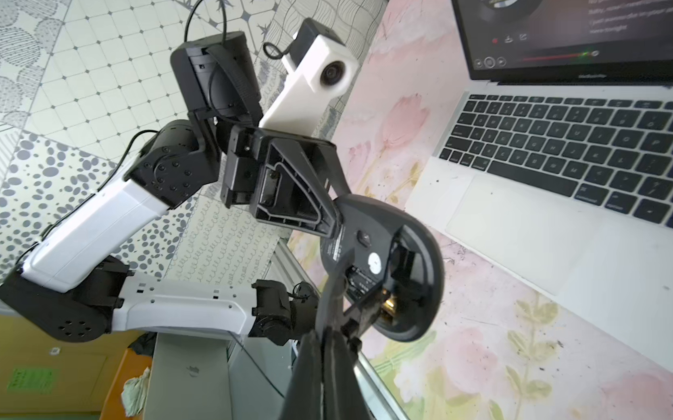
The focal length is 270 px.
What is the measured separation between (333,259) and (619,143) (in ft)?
0.99

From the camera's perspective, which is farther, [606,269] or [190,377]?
[190,377]

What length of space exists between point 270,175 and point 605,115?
0.34 metres

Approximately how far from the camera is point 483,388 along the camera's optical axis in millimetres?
313

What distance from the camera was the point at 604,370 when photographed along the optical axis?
25.0cm

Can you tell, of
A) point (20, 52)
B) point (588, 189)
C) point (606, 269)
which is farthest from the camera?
point (20, 52)

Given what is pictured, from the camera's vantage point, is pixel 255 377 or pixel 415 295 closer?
pixel 415 295

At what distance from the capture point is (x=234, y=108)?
0.25 meters

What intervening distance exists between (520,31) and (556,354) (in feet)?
1.07

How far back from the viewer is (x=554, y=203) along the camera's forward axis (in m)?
0.30

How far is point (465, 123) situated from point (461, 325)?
0.861 ft

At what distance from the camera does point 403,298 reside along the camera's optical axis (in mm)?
130

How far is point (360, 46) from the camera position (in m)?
0.76

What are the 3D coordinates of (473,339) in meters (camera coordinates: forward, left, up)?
(0.334, -0.157, -0.139)

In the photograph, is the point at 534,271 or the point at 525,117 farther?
the point at 525,117

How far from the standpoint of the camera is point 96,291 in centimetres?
34.6

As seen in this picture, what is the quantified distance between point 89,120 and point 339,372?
70.7cm

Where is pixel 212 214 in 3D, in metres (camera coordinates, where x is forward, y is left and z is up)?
(0.700, 0.332, -0.009)

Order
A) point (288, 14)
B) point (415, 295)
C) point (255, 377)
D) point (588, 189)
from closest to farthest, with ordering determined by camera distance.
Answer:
point (415, 295) < point (588, 189) < point (288, 14) < point (255, 377)

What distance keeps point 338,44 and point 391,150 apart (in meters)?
0.36

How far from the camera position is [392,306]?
0.13 metres

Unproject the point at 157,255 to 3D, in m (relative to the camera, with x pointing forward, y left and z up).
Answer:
(0.667, 0.459, -0.108)

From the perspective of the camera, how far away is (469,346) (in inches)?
13.18
